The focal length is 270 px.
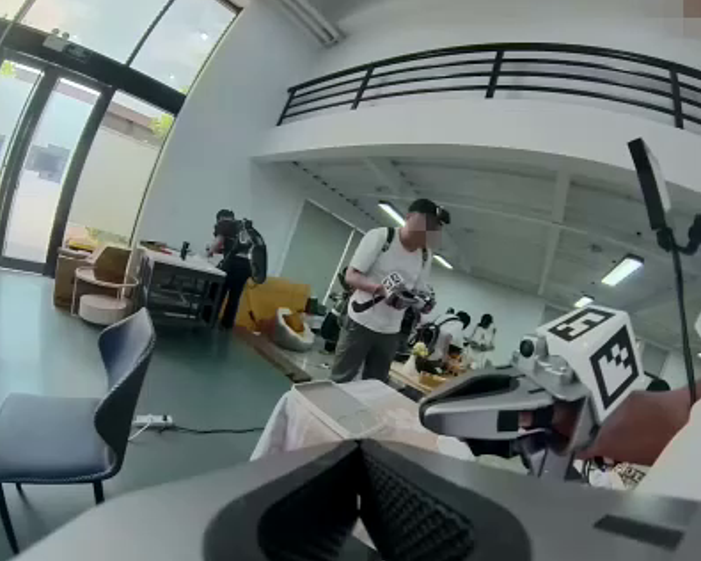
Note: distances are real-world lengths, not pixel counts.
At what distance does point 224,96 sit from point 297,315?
3742mm

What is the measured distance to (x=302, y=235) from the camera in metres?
5.10

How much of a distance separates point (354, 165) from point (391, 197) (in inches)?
31.83

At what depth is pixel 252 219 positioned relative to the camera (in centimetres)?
419.9

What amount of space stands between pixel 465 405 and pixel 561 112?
2339 millimetres

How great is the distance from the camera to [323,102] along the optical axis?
347.8cm

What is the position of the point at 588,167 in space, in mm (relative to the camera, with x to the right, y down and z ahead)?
(1607, -822, 1421)

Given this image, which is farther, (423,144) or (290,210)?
(290,210)

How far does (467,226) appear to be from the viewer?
14.042 ft

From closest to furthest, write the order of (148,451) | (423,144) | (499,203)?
(148,451) < (423,144) < (499,203)

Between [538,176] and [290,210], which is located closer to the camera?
[538,176]

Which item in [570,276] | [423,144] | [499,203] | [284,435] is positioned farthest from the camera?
[570,276]

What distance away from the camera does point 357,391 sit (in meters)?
1.11

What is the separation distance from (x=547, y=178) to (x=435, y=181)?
54.72 inches

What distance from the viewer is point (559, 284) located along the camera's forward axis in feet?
14.67

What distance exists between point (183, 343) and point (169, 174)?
2.31m

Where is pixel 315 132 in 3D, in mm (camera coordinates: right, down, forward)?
(-428, -1788, 3055)

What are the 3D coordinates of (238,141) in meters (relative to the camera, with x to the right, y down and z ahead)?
(-1.658, -2.106, 3.693)

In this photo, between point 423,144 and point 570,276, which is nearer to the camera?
point 423,144

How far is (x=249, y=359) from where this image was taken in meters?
2.72

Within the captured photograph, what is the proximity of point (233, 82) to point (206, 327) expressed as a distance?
3.51 m

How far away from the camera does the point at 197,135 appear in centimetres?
328.8

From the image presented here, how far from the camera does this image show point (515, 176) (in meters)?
2.42
